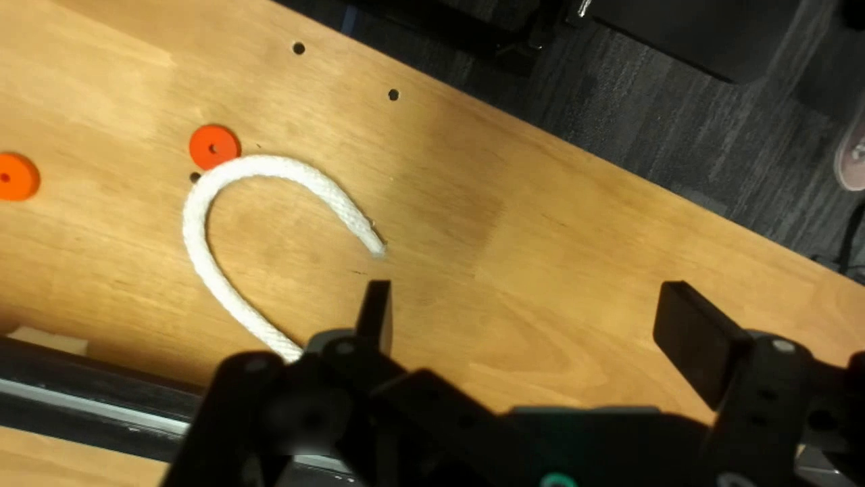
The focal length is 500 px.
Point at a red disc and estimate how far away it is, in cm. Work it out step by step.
Location: (215, 147)
Edges: (190, 155), (235, 134)
Size in pixels = √((235 − 190)² + (155 − 134)²) = 50 px
Real size ≈ 4.0 cm
Depth = focal length × real size / size in pixels = 500 × 4.0 / 50 = 40.0 cm
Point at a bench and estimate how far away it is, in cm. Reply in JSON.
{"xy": [574, 270], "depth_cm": 45.3}
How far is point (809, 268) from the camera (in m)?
0.476
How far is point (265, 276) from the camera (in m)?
0.429
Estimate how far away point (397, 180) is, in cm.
41.7
